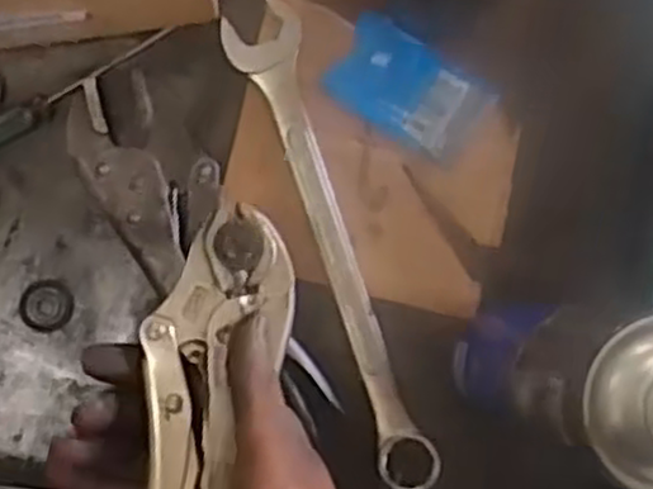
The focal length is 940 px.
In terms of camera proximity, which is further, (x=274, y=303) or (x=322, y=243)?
(x=322, y=243)

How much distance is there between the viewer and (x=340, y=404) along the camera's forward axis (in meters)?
0.486

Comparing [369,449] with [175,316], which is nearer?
[175,316]

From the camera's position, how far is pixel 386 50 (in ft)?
1.680

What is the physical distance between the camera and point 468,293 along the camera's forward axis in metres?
0.508

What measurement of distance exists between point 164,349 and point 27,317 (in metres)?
0.137

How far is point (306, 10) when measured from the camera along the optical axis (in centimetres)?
50.5

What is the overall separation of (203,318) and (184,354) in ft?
0.055

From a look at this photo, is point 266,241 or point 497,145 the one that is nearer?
point 266,241

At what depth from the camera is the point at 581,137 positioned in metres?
0.514

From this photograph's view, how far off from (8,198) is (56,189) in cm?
2.6

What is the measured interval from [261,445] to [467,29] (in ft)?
0.905

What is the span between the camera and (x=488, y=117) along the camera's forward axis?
1.690 feet

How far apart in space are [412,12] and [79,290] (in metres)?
0.236

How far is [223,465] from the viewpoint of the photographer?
37.7cm

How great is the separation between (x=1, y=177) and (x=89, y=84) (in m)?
0.067

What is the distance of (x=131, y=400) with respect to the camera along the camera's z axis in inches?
15.52

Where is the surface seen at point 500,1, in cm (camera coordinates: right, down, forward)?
(9.7, -13.5, 52.0)

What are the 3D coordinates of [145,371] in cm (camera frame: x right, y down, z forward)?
(-7.4, 5.2, 38.5)

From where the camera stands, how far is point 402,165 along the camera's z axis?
510 mm

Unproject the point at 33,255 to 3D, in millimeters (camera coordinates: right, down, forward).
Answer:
(-154, 6, 492)
